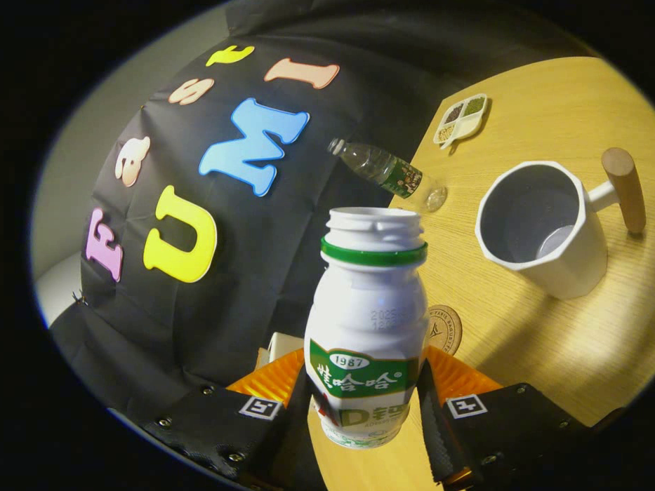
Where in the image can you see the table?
(616, 330)

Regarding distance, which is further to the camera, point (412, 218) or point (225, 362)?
point (225, 362)

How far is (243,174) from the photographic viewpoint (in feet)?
2.113

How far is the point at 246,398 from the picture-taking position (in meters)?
0.070

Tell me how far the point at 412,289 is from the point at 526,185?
0.126 m

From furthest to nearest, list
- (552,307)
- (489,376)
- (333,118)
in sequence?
1. (333,118)
2. (489,376)
3. (552,307)

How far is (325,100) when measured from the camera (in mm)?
619

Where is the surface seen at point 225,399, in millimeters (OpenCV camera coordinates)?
(-46, 70, 66)

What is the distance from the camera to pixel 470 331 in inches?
7.80

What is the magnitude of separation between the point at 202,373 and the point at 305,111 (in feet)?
3.839

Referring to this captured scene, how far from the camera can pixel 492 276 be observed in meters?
0.203

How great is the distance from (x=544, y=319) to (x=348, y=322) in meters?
0.186

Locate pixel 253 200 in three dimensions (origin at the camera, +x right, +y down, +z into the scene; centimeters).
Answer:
(-22.3, -15.4, 65.3)

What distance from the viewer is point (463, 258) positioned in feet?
0.850

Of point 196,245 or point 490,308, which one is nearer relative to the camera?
point 490,308

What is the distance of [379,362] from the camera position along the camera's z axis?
79mm

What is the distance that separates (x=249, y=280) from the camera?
67.5cm

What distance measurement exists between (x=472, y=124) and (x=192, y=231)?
0.818 m
